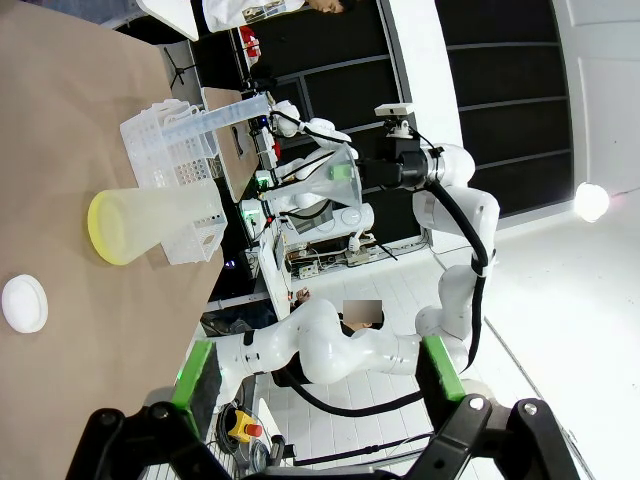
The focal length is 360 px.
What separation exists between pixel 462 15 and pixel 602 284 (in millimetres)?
3672

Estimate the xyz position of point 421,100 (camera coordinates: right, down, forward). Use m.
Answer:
(1.299, -1.829, 4.167)

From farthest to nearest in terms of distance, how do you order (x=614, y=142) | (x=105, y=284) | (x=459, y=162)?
(x=614, y=142) → (x=459, y=162) → (x=105, y=284)

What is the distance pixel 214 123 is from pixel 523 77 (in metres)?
5.043

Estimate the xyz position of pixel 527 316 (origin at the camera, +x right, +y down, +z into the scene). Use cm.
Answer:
(213.1, 71.4, 321.0)

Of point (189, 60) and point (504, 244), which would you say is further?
point (504, 244)

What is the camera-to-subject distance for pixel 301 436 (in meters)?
2.829

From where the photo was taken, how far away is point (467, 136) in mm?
4379

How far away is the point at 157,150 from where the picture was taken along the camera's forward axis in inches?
20.87

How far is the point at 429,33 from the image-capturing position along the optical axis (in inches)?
149.22

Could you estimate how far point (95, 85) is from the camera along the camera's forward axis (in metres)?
0.444

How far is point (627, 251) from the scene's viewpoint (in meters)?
3.380

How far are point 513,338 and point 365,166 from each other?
126.95 inches

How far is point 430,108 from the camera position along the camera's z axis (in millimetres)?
4208

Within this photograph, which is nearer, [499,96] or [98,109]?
[98,109]

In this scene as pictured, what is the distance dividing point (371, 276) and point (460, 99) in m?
2.655

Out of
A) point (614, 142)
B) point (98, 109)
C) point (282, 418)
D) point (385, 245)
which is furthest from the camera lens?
point (385, 245)

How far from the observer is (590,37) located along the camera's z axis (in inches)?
121.12

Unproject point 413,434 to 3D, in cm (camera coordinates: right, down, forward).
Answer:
(76.6, 150.9, 256.4)

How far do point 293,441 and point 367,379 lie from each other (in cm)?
92.7

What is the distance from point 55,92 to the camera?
0.342 m

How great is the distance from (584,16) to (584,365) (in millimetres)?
4164

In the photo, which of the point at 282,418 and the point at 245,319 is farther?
the point at 282,418
